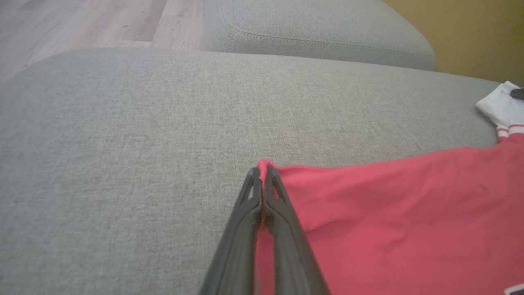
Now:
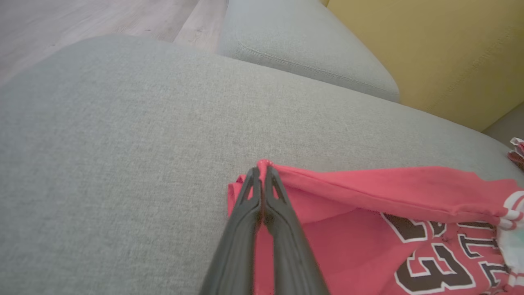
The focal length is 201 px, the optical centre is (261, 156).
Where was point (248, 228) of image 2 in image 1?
on the gripper
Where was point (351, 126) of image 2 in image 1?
[421, 137]
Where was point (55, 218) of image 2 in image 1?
out of view
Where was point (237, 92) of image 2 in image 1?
[245, 118]
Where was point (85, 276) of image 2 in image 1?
out of view
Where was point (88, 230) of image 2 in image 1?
out of view
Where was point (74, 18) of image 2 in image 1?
[44, 29]
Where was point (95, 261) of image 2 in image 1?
out of view
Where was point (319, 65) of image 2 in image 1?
[336, 37]
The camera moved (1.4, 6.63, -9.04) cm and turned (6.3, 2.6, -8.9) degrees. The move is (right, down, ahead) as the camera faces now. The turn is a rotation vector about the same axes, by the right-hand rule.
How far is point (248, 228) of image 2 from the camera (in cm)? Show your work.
Same point in image 1: it moves with the camera, so can't triangulate
Depth by eye ≈ 6.8 cm
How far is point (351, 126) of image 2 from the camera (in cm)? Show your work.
Same point in image 1: (421, 137)
Lens distortion: small
Without the rotation = (421, 137) rotated by (-6.3, -2.6, 8.9) degrees = (406, 183)
Parallax in y = 183 - 126 = 57 px
Pixels from centre = 183 - 156 = 27 px
Depth = (focal length · move down - pixels from centre · move ahead) / parallax = (201 · 6.63 - 27 · (-9.04)) / 57 = (1332.63 - (-244.08)) / 57 = 1576.71 / 57 = 27.7 cm
